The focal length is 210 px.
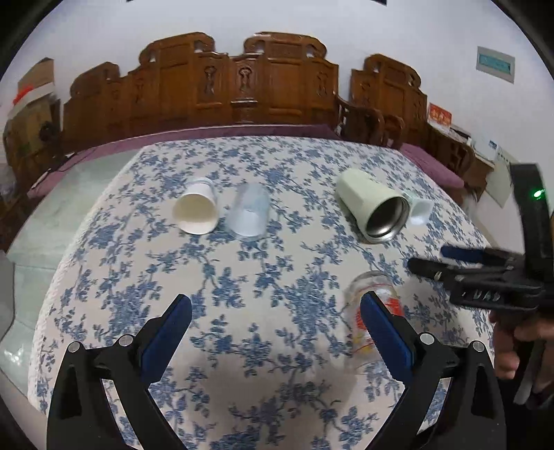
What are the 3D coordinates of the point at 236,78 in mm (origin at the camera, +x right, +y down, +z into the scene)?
(-247, -959, 1026)

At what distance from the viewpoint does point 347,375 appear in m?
0.182

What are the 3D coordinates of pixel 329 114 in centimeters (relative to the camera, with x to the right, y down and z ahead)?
(34.1, -79.1, 119.8)

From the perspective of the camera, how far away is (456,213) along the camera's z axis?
1.446 feet

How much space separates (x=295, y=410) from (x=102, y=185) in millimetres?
639

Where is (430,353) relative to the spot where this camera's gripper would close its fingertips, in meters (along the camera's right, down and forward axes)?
(0.058, 0.010, -0.075)

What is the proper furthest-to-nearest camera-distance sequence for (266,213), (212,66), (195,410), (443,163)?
(443,163) > (212,66) > (266,213) > (195,410)

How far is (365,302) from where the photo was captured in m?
0.106

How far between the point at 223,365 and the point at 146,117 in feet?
4.861

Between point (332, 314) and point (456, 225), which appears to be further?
point (456, 225)

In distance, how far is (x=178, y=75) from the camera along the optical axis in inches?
37.21

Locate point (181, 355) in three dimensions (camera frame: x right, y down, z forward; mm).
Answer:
(-102, 128, 184)

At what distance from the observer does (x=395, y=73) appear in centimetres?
102.8

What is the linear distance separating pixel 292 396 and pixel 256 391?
3.6 cm

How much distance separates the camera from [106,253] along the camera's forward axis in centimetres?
26.6

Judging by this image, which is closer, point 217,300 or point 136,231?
point 217,300

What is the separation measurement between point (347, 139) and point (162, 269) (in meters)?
1.101

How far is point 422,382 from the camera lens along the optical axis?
0.044 metres

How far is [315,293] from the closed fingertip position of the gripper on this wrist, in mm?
141

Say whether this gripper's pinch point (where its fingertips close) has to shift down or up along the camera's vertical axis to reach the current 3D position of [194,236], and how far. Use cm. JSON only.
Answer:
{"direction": "up", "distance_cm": 3.3}

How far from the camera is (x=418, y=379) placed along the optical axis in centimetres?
4.6

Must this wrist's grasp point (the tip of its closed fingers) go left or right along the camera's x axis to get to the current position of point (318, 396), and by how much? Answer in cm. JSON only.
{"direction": "right", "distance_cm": 4.2}

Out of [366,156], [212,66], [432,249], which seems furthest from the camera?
[212,66]

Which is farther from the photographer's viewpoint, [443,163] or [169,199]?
[443,163]

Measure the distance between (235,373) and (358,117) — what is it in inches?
44.09

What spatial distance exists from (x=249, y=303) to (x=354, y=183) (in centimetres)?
25.6

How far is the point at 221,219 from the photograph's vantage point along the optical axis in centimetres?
34.5
